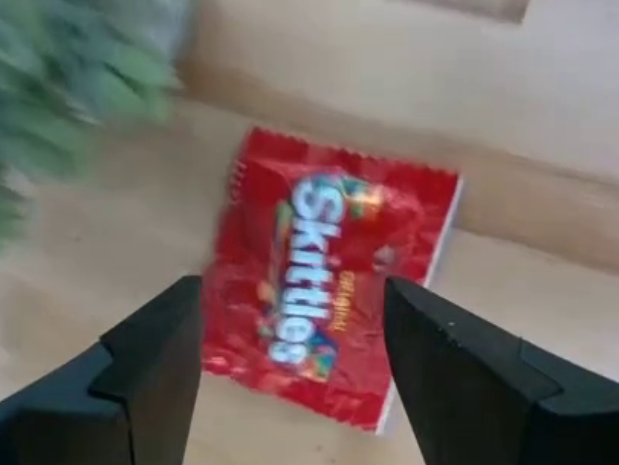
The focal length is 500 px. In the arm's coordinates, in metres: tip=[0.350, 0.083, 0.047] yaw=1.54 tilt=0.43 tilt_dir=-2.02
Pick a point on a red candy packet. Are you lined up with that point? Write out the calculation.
Red candy packet: pixel (338, 214)
Going straight down, the gripper lands at: (351, 257)
Error right in the picture ≈ -0.004 m
Error up in the picture ≈ 0.012 m
Picture right, in the arm's axes = (cos(yaw), sin(yaw)) = (cos(1.54), sin(1.54)) = (0.031, 1.000)
Picture up, in the arm's axes = (-sin(yaw), cos(yaw)) = (-1.000, 0.031)
Move = error right · picture right + error up · picture up = -0.004 · (0.031, 1.000) + 0.012 · (-1.000, 0.031) = (-0.012, -0.004) m
Target = tip + move = (0.350, 0.083) + (-0.012, -0.004) = (0.338, 0.079) m
Length of the move = √((-0.012)² + (-0.004)²) = 0.013 m
Lined up (within 0.02 m)? 0.013 < 0.02, so yes
